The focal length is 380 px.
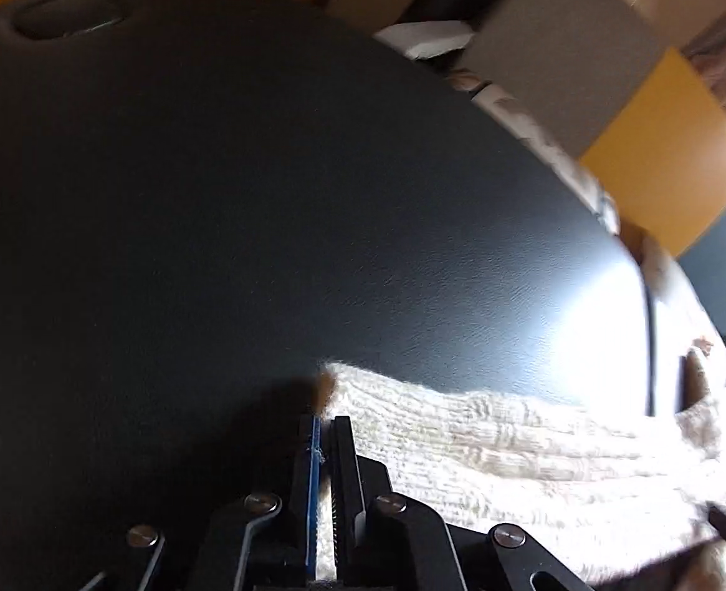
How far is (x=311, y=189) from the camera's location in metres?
0.211

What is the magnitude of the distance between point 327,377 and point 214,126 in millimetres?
168

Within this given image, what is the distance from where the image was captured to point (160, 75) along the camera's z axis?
0.216m

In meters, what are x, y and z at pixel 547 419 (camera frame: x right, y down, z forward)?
(0.106, 0.067, 0.190)

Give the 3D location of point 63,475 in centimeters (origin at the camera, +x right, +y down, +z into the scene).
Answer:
(-10.4, 6.2, 9.2)

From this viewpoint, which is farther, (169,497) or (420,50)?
(420,50)

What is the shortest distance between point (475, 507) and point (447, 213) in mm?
185

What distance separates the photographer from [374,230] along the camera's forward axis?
0.705 ft

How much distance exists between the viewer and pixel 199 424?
126mm

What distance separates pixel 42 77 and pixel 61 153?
11.1 cm

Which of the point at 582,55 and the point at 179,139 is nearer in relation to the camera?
the point at 179,139

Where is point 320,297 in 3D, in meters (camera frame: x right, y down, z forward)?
(-0.020, 0.001, 0.176)

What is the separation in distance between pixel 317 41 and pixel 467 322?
0.325 meters

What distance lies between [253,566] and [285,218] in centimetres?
16.4

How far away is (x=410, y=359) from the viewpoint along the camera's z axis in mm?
181

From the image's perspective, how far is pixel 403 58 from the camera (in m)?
0.399

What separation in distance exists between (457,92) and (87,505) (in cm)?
49.5

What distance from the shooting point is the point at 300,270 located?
0.179m

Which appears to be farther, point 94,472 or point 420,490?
point 420,490

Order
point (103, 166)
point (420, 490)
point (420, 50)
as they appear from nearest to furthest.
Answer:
1. point (420, 490)
2. point (103, 166)
3. point (420, 50)

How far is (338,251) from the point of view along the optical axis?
19.5 cm

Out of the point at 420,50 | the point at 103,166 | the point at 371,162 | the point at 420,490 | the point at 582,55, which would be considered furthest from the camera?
the point at 582,55

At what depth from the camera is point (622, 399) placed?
25.7 cm
